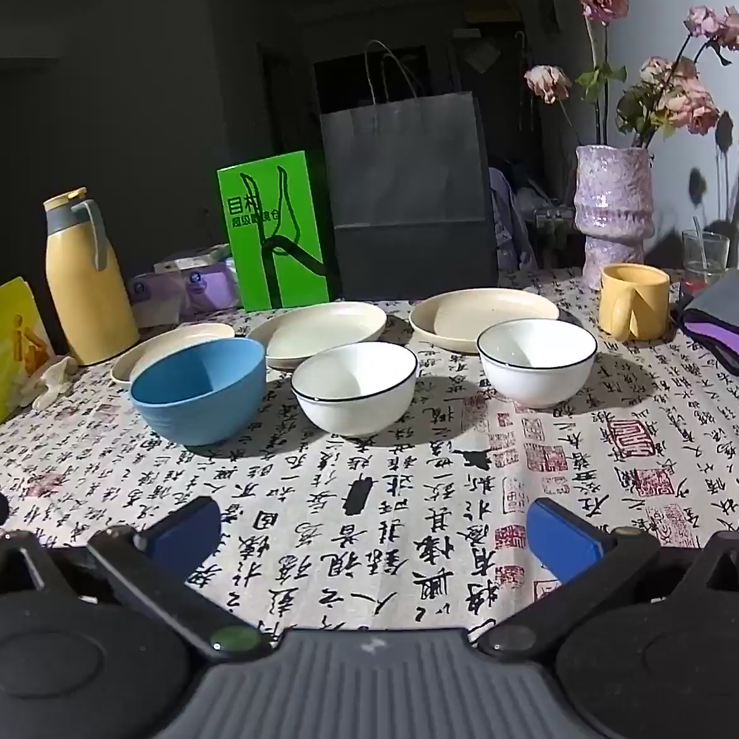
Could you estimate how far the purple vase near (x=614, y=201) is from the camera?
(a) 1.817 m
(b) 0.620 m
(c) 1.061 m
(b)
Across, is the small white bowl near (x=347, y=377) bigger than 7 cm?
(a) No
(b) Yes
(b)
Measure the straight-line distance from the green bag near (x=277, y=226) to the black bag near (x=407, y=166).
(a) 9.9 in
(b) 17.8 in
(a)
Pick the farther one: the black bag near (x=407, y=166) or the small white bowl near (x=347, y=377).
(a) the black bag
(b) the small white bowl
(a)
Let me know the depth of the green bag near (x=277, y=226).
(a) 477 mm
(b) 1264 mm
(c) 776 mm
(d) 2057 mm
(c)
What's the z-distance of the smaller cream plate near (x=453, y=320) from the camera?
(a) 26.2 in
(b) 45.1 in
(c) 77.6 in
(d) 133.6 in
(a)
